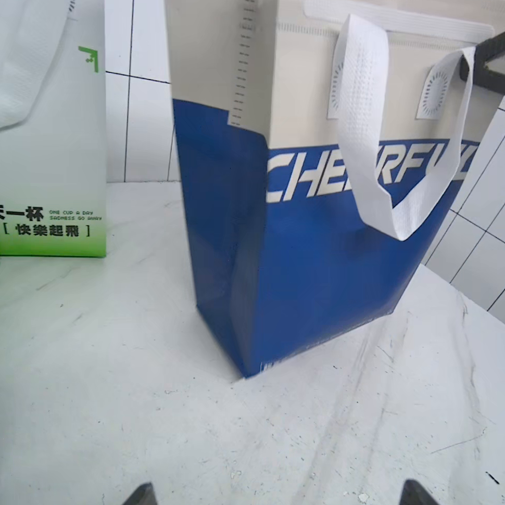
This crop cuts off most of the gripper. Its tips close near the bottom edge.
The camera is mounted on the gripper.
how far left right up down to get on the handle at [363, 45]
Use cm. right by 5.0, up by 11.5
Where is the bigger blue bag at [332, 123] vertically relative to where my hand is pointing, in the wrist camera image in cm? up by 8.1
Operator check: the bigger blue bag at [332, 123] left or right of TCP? right
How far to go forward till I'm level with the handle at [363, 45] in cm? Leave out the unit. 14.9
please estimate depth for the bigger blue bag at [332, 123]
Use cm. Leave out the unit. 20.0
